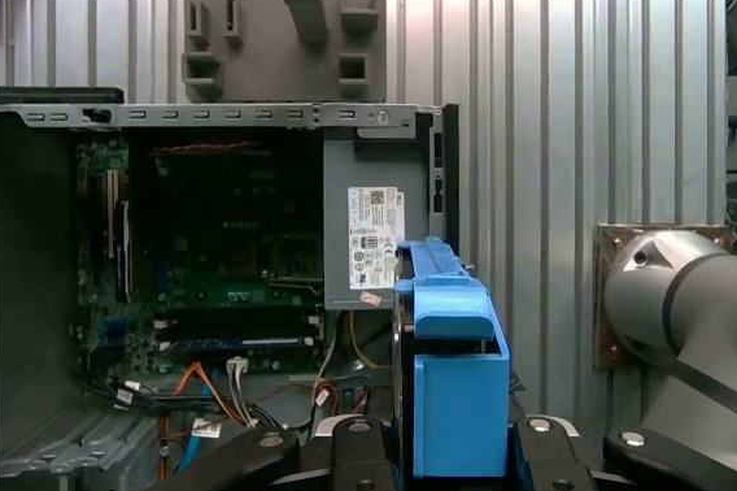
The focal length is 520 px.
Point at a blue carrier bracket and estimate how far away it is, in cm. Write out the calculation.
Position in the image: (462, 399)
Endpoints: (414, 362), (508, 354)
Apparent size = √((508 - 414)² + (362 - 354)²) = 94 px
Actual size ≈ 2.1 cm
Depth = focal length · actual size / apparent size = 520 · 2.1 / 94 = 11.6 cm
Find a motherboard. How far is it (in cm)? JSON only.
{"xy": [199, 226], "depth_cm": 51.7}
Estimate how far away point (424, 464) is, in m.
0.109
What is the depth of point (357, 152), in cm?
39.3
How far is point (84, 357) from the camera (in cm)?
50.0
